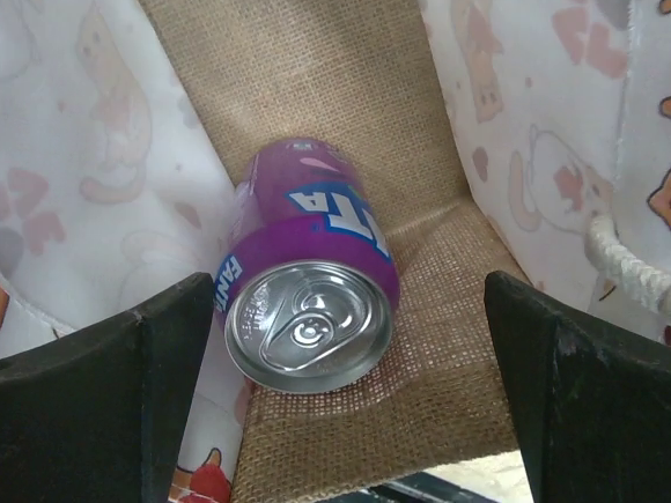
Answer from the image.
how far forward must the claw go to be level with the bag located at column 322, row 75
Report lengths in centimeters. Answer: 11.4 centimeters
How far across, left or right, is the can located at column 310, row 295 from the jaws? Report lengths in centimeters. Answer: 1.2 centimeters left
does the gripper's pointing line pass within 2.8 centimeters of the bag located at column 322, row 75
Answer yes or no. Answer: Yes
